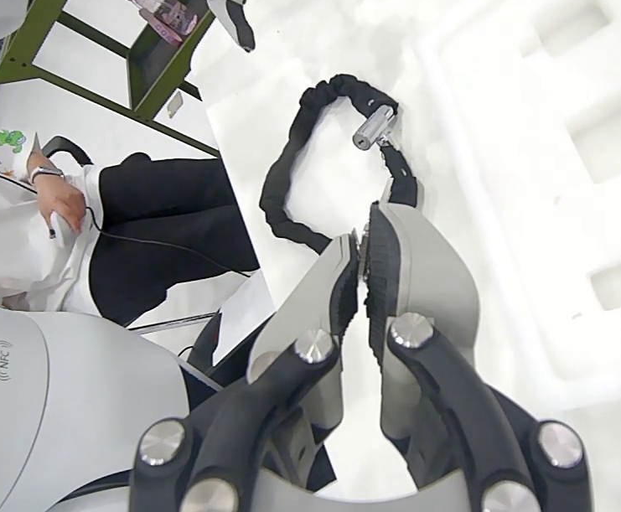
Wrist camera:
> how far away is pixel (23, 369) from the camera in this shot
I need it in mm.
Approx. 383mm
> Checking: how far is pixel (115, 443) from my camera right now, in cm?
Approx. 43.0cm
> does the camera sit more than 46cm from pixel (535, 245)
No
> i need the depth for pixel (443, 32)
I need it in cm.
Approx. 30.0cm
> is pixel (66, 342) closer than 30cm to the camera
No
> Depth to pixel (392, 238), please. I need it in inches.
Approx. 4.3in
